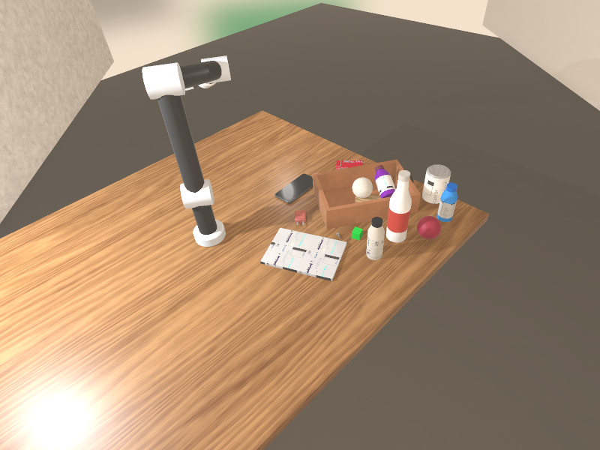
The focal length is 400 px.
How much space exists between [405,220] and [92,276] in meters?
0.927

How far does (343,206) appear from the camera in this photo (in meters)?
1.208

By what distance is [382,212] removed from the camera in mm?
1246

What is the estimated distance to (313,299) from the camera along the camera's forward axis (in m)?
1.055

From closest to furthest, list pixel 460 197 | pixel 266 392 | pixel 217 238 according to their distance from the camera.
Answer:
pixel 266 392
pixel 217 238
pixel 460 197

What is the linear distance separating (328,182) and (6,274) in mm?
1043

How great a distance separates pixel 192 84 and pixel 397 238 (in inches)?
28.05

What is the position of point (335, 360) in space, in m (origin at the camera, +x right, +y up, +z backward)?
(0.083, -0.315, -0.924)

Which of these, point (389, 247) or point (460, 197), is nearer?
point (389, 247)

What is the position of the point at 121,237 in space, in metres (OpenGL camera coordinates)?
(-0.577, -0.040, -1.285)

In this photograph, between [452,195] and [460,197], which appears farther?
[460,197]

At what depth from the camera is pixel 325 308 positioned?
1.031 metres

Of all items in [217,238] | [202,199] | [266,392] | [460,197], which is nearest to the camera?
[266,392]

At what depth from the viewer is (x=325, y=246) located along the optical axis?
118.2cm

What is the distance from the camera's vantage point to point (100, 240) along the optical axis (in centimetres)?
128.2

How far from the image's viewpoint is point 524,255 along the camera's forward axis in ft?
7.688

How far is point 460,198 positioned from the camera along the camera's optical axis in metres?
2.755

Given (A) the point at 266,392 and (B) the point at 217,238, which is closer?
(A) the point at 266,392

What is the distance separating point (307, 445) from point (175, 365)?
0.994 metres

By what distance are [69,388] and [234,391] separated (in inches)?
15.31

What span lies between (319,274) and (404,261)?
24.8 centimetres

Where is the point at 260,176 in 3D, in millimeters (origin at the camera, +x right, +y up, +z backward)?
(-147, 180, -1480)

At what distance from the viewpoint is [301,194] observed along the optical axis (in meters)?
1.374
